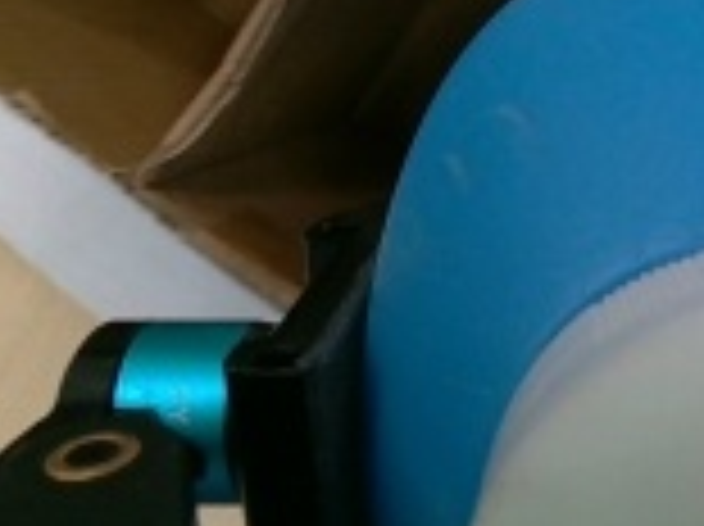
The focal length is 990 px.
Along the viewing direction, how far away is the bottle seen at (701, 160)? Report lengths in meters.
=> About 0.075 metres.
Is it the case that the surface at (102, 111) is closer to the camera than the surface at (669, 260)? Return a boolean.
=> false
What's the camera depth reading for the surface at (365, 464)? Report lengths in meters.
=> It's roughly 0.094 metres from the lens.
farther from camera: the surface at (238, 47) or the surface at (647, 247)?
=> The surface at (238, 47).
How much distance separates the camera from the surface at (542, 124)? Report lengths in meters.
=> About 0.082 metres from the camera.
The surface at (102, 111) from the bottle seen at (701, 160), distance? Report lengths in meters.
=> ~0.170 metres
Depth to the surface at (374, 383), please. Report lengths in meters.
=> It's about 0.092 metres away.
